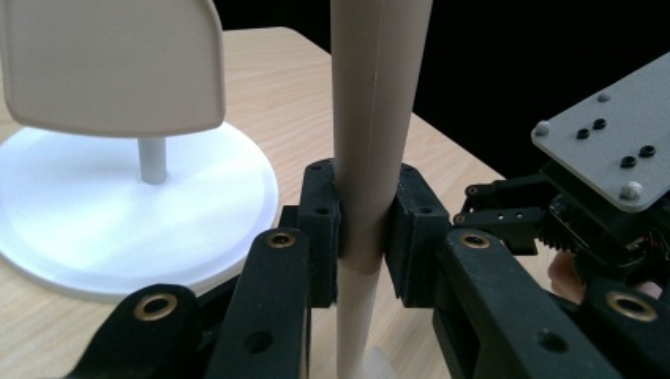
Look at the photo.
How far away does the surface at (476, 188) sit from the point where this was shot in millimeters? Roughly is fine. Answer in a sentence.
Seen from the camera, the surface at (476, 188) lies at a depth of 223 mm.
distance the surface at (76, 206) and the surface at (157, 185)
Report lengths in millimeters. Roughly is fine. Answer in a sentence.
The segment joining the surface at (76, 206) and the surface at (157, 185) has a length of 55 mm.
How far is the surface at (476, 188) from the surface at (539, 165) in millimeters? Roughly is fine. Answer in a sentence.
Measured point to point, the surface at (476, 188) and the surface at (539, 165) are 1094 mm apart.
Would you say the surface at (76, 206) or the surface at (296, 232) is farther from the camera? Answer in a sentence.
Comparing how far the surface at (76, 206) and the surface at (296, 232) are from the camera, the farther is the surface at (76, 206).
distance camera the surface at (157, 185)
Report lengths in millimeters. Roughly is fine. Answer in a sentence.
Seen from the camera, the surface at (157, 185) lies at a depth of 275 mm.
depth of the surface at (539, 165)
Report lengths in millimeters. Roughly is fine. Answer in a sentence.
The surface at (539, 165) lies at roughly 1137 mm from the camera.
